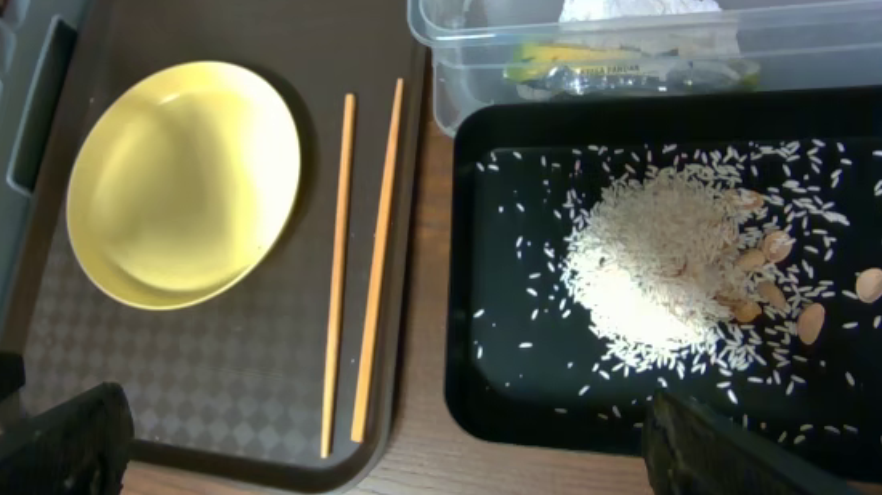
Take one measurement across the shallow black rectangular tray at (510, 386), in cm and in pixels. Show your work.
Physical span ~ 20.9 cm
Edge pixels: (451, 284), (853, 284)
Apparent span = 853 - 451 = 402 px
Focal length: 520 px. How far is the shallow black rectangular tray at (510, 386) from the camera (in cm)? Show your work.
Depth = focal length * physical span / apparent span = 520 * 20.9 / 402 = 27.0 cm
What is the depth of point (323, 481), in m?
0.31
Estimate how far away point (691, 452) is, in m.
0.08
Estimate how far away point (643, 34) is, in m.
0.24
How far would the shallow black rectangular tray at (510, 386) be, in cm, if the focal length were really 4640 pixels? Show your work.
Depth = focal length * physical span / apparent span = 4640 * 20.9 / 402 = 241.2 cm
